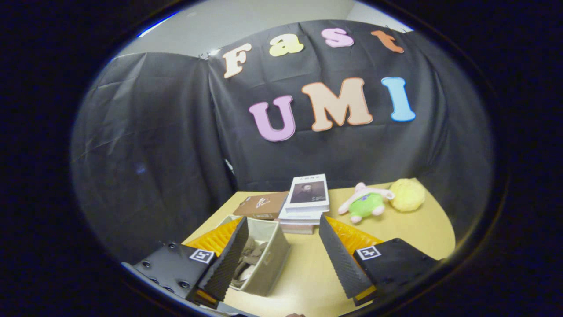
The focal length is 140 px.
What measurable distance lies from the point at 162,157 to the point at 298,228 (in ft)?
2.681

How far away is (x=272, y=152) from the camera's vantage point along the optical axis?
1.004 metres

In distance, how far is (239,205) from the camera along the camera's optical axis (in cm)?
72.7

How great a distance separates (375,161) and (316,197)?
1.668ft

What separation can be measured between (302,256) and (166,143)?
0.926 meters

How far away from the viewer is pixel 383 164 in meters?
0.740

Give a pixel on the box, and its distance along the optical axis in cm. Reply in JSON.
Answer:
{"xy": [268, 260], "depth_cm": 27.2}

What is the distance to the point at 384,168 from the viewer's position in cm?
74.8

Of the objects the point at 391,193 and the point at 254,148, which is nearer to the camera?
the point at 391,193

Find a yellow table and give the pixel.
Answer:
[409, 229]

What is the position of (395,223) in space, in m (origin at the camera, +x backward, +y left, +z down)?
(-0.390, -0.431, 0.264)

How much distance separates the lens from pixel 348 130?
761mm

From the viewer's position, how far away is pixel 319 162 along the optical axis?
35.97 inches

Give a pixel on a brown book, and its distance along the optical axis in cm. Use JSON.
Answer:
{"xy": [261, 204], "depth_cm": 65.7}

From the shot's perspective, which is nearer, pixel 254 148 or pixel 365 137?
pixel 365 137

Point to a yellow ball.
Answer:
(407, 194)

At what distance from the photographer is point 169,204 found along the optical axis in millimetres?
598

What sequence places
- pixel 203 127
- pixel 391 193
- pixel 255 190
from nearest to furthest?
pixel 391 193, pixel 203 127, pixel 255 190

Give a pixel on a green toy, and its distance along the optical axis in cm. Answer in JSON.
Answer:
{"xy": [366, 204], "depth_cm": 45.3}

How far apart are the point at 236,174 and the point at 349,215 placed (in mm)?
889

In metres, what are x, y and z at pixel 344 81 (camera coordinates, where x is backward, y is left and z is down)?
(-0.641, -0.337, -0.537)

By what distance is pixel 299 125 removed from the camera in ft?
2.815
